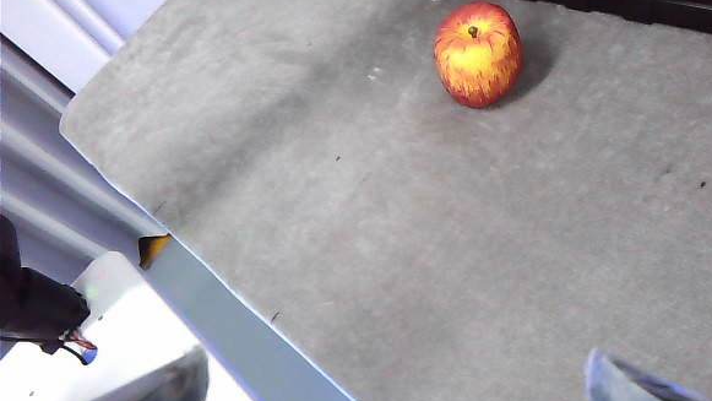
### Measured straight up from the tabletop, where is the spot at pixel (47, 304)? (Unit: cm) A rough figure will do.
4cm

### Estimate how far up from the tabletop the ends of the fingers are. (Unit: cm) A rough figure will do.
23cm

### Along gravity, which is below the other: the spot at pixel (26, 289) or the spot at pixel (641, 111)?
the spot at pixel (641, 111)

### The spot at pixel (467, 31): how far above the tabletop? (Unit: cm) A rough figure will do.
6cm

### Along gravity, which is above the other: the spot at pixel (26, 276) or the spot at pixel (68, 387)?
the spot at pixel (26, 276)

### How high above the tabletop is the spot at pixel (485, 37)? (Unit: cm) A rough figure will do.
6cm

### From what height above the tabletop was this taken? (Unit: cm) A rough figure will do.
35cm

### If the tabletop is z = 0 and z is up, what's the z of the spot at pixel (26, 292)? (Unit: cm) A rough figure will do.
6cm

